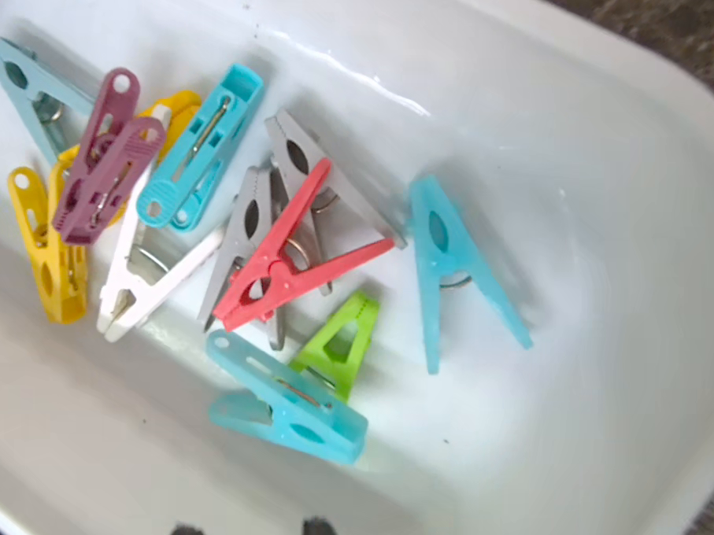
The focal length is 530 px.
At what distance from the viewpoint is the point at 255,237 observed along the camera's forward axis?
167 millimetres

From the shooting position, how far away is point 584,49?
0.107 meters

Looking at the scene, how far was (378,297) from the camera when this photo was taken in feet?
0.587

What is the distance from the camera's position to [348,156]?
0.566 ft

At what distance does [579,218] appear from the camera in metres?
0.166

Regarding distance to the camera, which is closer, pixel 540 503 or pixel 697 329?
pixel 697 329

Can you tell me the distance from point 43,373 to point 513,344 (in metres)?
0.161

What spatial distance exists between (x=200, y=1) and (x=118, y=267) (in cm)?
8.8

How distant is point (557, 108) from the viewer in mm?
131

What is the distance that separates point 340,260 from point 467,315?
48mm

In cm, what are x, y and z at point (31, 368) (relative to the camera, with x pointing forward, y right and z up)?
(17.5, -11.9, -3.5)

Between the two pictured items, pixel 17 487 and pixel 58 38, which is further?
pixel 58 38

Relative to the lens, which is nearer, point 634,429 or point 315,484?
point 634,429

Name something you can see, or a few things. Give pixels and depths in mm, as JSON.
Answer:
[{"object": "storage box", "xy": [518, 504], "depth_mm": 162}]

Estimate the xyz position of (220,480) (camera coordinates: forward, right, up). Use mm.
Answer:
(183, -49, -70)

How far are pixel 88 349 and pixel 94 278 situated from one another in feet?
0.085

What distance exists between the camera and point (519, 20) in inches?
4.18

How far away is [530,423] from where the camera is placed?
174mm
